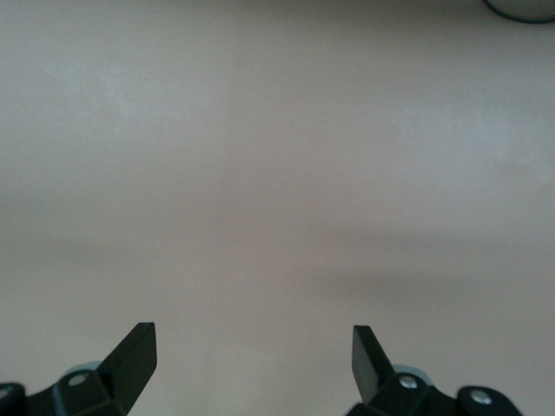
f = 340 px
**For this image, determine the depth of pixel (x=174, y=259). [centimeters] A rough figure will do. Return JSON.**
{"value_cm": 59}

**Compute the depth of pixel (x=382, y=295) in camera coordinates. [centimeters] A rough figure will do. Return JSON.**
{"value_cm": 62}

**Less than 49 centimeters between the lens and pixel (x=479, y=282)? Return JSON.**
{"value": false}

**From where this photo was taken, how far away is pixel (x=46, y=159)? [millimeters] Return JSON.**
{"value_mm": 556}

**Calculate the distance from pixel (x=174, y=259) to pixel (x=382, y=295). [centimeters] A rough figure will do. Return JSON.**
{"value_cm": 38}

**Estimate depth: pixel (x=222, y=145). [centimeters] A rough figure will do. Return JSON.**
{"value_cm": 56}

